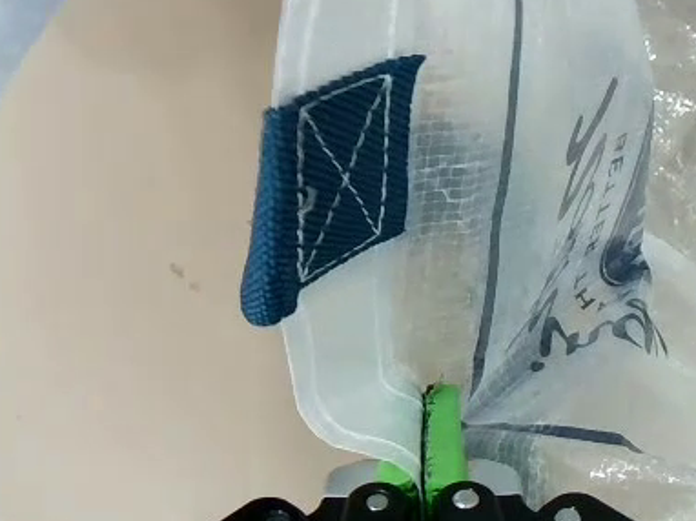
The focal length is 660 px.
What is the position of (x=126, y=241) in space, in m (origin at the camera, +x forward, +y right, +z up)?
(0.383, -0.133, 0.010)

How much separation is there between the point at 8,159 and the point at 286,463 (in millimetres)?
264

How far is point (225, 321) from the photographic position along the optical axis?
0.378 meters

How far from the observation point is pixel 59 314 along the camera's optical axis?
1.335ft

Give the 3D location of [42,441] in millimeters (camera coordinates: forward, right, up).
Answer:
(435, -224, -132)

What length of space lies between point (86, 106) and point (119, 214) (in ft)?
0.224

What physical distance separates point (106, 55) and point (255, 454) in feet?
0.837

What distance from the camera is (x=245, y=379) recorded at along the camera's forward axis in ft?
1.256

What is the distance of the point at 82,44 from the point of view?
1.198 feet

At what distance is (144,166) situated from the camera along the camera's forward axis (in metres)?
0.371

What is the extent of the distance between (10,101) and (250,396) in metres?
0.245

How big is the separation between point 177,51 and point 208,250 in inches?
4.47

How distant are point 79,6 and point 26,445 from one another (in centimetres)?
30.9

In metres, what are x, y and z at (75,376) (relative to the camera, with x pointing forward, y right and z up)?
(0.414, -0.183, -0.078)

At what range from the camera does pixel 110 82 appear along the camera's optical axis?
36.6 centimetres

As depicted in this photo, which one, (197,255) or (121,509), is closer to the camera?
(197,255)

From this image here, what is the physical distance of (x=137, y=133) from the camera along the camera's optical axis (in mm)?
368

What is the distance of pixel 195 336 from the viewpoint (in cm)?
38.5

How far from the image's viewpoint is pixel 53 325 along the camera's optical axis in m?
0.410
